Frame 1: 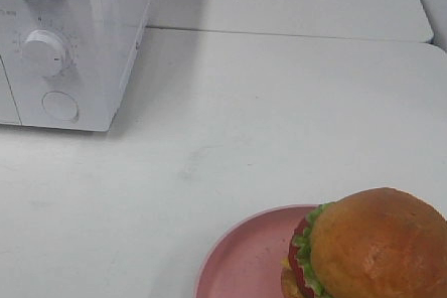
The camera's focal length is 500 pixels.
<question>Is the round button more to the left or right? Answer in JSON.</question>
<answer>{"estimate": "left"}</answer>
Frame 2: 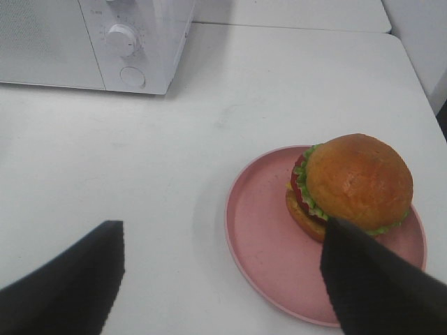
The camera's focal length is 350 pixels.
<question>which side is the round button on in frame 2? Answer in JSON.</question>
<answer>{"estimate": "left"}</answer>
